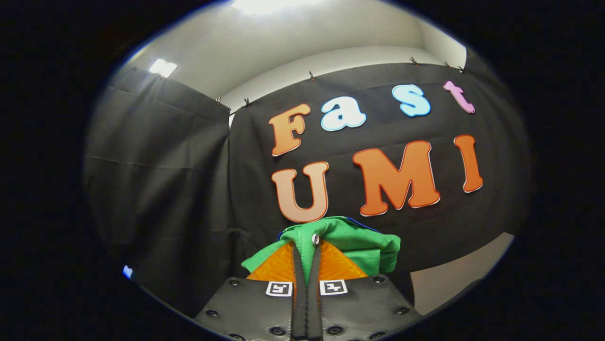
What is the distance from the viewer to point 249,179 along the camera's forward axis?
0.937 metres

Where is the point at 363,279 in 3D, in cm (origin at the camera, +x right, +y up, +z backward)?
(3.2, -6.6, -6.5)

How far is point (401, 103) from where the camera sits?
686 millimetres

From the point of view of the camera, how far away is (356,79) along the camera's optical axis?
869 millimetres

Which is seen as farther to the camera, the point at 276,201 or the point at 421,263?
the point at 276,201

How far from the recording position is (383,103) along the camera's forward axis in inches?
29.20

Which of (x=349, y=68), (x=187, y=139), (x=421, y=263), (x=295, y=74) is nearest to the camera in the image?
(x=421, y=263)

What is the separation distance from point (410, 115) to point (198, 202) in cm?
126.7

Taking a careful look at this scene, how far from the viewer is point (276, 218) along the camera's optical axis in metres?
0.830

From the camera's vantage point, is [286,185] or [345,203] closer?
[345,203]

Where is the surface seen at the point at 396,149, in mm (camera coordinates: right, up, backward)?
(439, 150, -658)

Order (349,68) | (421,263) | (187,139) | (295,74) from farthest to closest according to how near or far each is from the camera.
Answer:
(295,74) → (349,68) → (187,139) → (421,263)

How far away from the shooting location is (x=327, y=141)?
32.77 inches

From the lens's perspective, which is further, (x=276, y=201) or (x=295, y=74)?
(x=295, y=74)

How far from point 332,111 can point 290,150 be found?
1.268ft

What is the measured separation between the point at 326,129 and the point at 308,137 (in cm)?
12.2

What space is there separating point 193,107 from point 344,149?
3.606 ft

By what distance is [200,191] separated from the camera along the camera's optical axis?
0.704m

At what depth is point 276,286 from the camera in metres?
0.062

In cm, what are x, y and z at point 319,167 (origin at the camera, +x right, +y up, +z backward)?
(6.6, 5.2, -79.7)

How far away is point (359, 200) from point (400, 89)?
2.728ft

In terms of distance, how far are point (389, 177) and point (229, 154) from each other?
103.4 cm

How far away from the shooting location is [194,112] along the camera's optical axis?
2.615 ft
